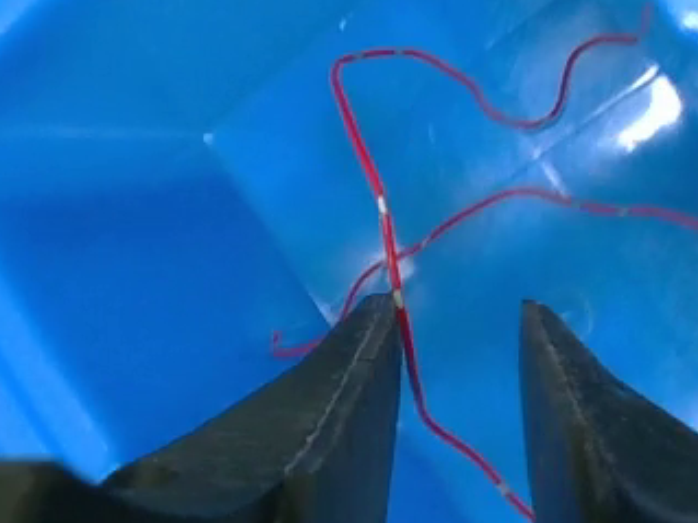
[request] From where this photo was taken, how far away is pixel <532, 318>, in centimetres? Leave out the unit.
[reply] 13
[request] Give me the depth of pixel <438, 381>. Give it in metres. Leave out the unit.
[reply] 0.26
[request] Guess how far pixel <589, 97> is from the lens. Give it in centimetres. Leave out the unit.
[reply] 24
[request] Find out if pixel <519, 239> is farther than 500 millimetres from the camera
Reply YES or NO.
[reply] NO
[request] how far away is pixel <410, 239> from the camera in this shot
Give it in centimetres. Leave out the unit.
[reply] 26
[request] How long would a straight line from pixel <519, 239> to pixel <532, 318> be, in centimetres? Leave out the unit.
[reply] 12
